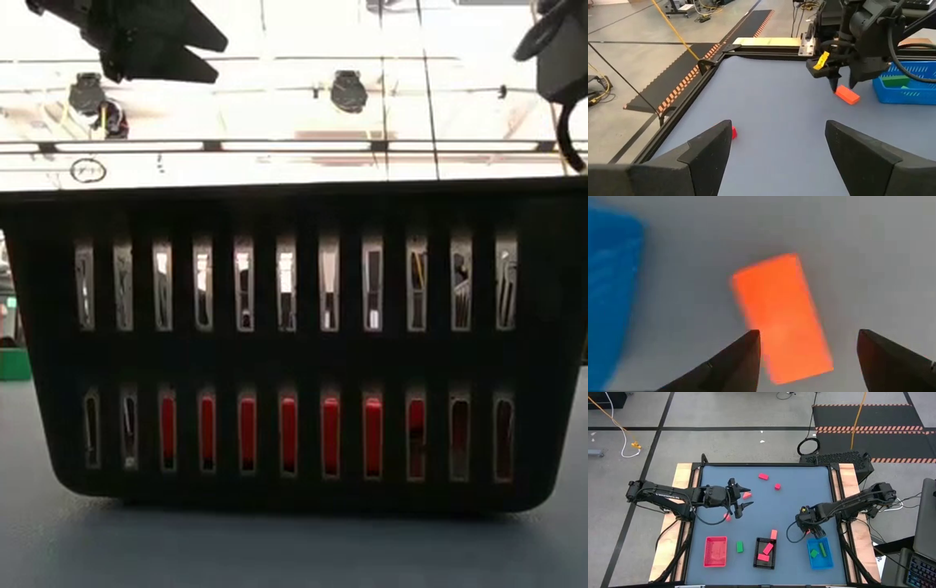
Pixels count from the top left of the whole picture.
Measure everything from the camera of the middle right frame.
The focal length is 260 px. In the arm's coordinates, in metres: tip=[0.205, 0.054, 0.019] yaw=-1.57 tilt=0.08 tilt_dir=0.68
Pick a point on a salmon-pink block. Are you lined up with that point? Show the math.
Salmon-pink block: pixel (781, 318)
Going straight down, the gripper lands at: (807, 335)
Gap right in the image ≈ -0.011 m
Gap up in the image ≈ 0.008 m
Image right, in the arm's axes = (cos(yaw), sin(yaw)) = (cos(-1.57), sin(-1.57)) = (0.001, -1.000)
Image up, in the arm's axes = (-sin(yaw), cos(yaw)) = (1.000, 0.001)
Move = gap right × image right + gap up × image up = -0.011 × (0.001, -1.000) + 0.008 × (1.000, 0.001) = (0.008, 0.011) m
Goal = tip + move = (0.205, 0.054) + (0.008, 0.011) = (0.213, 0.065) m
Length of the move = √(0.008² + 0.011²) = 0.014 m
Lined up (within 0.02 m)? 0.014 < 0.02, so yes
